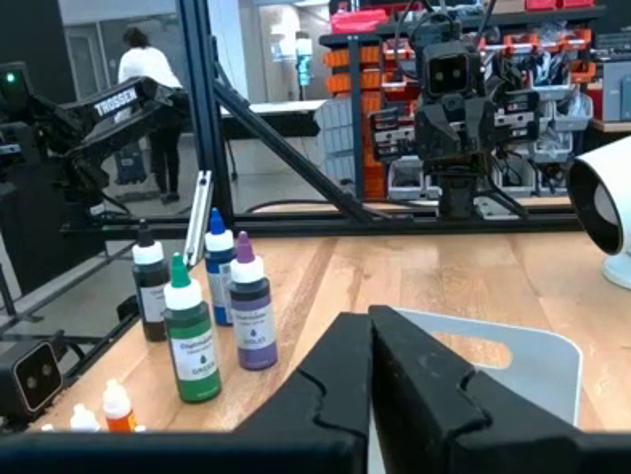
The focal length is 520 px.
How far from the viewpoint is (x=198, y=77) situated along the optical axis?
2.441ft

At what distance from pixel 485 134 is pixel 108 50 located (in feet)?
15.15

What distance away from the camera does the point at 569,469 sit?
37 millimetres

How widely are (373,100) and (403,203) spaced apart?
6.194 ft

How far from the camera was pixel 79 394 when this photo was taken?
0.43 metres

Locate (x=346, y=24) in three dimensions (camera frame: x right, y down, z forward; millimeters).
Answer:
(151, -1042, 2550)

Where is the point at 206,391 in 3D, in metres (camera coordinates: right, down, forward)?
(-0.085, 0.120, 0.403)

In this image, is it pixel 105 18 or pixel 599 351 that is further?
pixel 105 18

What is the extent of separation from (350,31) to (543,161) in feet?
3.59

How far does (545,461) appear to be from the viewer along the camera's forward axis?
40mm

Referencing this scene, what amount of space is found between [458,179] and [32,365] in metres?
0.56

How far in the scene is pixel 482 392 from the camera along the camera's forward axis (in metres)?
0.07

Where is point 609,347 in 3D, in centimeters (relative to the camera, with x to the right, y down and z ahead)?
(25.0, 9.4, 43.7)

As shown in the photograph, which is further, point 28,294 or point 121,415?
point 28,294

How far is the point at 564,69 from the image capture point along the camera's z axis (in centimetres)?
212.7

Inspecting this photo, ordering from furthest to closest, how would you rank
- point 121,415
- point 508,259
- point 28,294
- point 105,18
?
point 105,18 → point 28,294 → point 508,259 → point 121,415

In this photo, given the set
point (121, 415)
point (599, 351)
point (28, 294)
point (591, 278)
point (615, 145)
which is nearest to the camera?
point (121, 415)

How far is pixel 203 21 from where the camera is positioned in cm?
73.4

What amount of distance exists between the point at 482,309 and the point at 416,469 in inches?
18.73

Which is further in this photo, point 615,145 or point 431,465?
point 615,145

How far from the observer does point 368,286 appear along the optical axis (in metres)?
0.59

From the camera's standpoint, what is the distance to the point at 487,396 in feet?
0.22

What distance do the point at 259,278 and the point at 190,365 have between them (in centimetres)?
8.6
